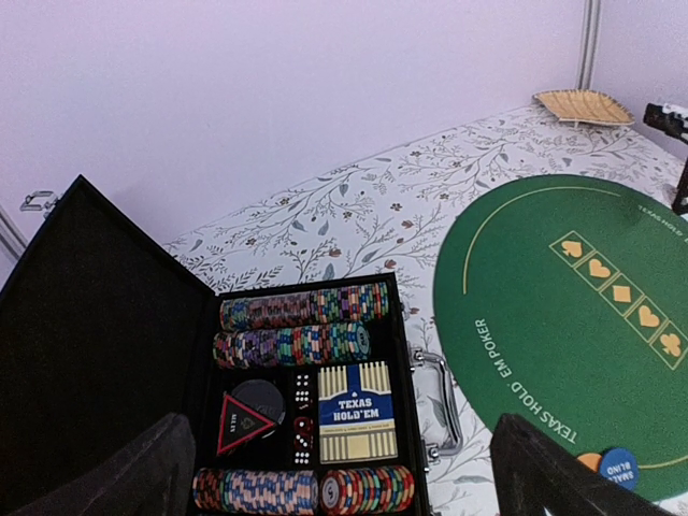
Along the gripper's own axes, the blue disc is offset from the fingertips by 253 mm to the right, 185 mm down and 58 mm forward.
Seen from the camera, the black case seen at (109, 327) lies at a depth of 271 mm.
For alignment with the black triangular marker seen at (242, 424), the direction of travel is left.
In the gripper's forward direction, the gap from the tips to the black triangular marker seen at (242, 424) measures 146 mm.
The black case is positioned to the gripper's left.
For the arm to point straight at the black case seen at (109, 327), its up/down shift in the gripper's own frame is 87 mm down.
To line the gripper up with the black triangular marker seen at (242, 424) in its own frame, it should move 91 mm to the left and 187 mm down.
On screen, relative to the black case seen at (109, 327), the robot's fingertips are lower.
